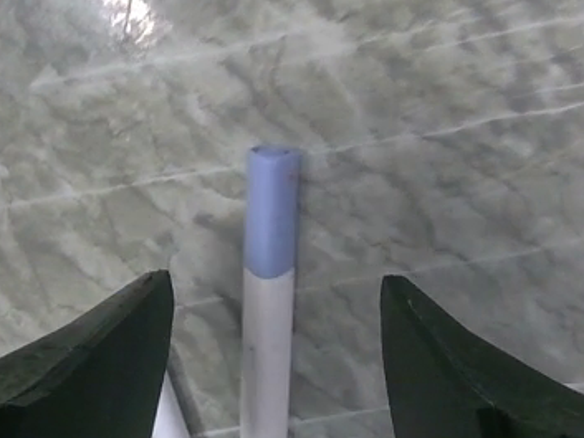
- Depth ordering question: the spot at (x=300, y=295) in front of the spot at (x=467, y=376) relative to the camera?
- No
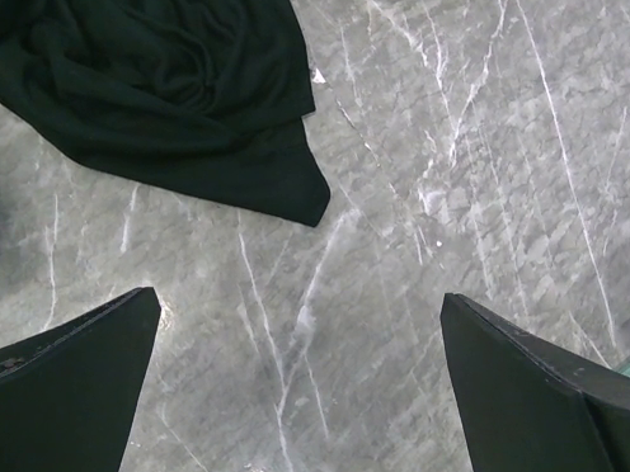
- Depth ordering question: the spot at (x=513, y=362) in front of the spot at (x=427, y=202) relative to the camera?
- Yes
